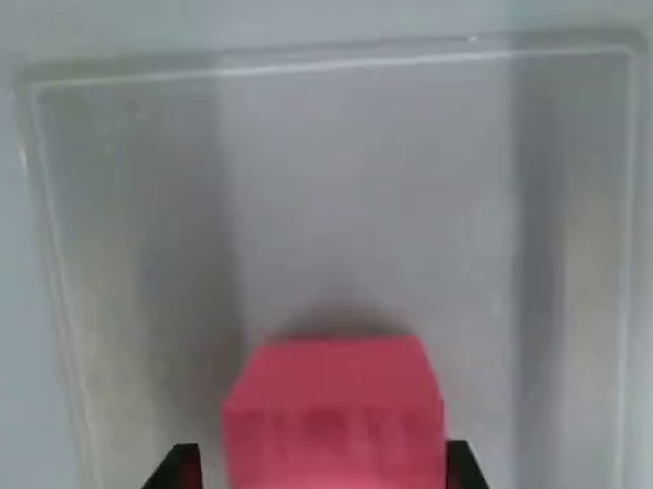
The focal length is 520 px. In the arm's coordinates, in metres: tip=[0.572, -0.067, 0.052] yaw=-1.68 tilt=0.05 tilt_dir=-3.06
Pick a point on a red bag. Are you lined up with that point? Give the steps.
Red bag: pixel (332, 447)
Spot straight below the gripper: (325, 455)
Error right in the image ~ 0.003 m
Error up in the image ~ 0.016 m
Image right, in the arm's axes = (cos(yaw), sin(yaw)) = (cos(-1.68), sin(-1.68)) = (-0.109, -0.994)
Image up, in the arm's axes = (-sin(yaw), cos(yaw)) = (0.994, -0.109)
Move = error right * image right + error up * image up = 0.003 * (-0.109, -0.994) + 0.016 * (0.994, -0.109) = (0.016, -0.005) m
Target = tip + move = (0.572, -0.067) + (0.016, -0.005) = (0.588, -0.072) m
Distance to move = sqrt(0.016**2 + (-0.005)**2) = 0.017 m
Lined up (within 0.02 m)? 0.017 < 0.02, so yes
